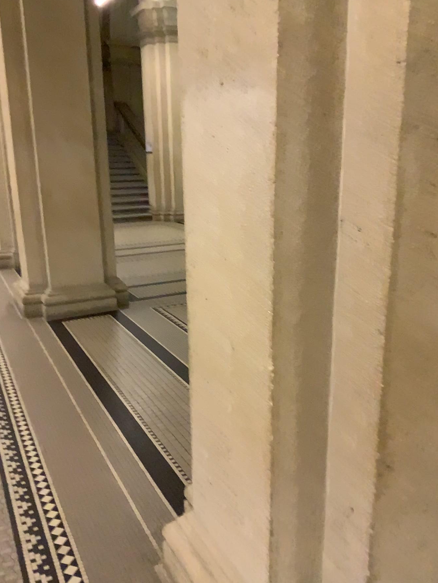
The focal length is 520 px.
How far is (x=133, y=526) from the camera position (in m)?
2.27

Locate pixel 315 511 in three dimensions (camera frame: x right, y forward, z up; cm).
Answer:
(27, 149, -62)

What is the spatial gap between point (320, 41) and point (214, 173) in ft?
1.43

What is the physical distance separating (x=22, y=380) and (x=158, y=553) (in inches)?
80.7

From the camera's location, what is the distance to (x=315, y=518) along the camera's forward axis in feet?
4.92

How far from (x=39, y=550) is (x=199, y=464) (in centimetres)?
87

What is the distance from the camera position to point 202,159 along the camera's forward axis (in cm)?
150

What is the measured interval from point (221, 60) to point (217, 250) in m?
0.50

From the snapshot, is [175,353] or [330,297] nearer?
[330,297]

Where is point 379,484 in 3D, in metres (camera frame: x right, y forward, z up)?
(0.40, 1.32, -0.48)

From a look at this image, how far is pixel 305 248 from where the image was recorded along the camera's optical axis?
127 cm

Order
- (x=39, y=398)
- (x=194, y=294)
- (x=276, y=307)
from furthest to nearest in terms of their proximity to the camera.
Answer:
(x=39, y=398) > (x=194, y=294) > (x=276, y=307)

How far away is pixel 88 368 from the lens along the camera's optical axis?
156 inches

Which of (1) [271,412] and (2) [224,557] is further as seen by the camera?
(2) [224,557]

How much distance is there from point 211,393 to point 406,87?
102 cm

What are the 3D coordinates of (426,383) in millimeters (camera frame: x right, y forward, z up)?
(518, 1314, -229)

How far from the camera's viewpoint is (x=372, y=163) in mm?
1162

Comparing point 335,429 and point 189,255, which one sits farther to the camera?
point 189,255

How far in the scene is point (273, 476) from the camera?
1.40 m

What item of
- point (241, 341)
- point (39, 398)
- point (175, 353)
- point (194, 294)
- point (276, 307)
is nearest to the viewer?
point (276, 307)

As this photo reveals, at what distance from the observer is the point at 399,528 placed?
4.57 feet

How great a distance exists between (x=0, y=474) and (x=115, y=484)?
616mm

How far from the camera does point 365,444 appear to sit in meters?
1.31
